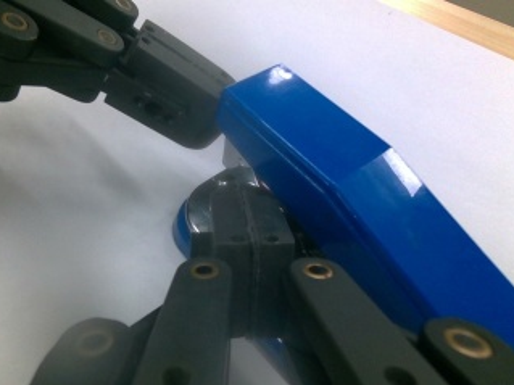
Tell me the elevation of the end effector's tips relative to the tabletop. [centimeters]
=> I'd estimate 2.2 centimetres.
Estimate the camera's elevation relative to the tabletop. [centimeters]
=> The camera is at 11.5 centimetres.
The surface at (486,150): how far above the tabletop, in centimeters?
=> Its height is 0.0 centimetres.
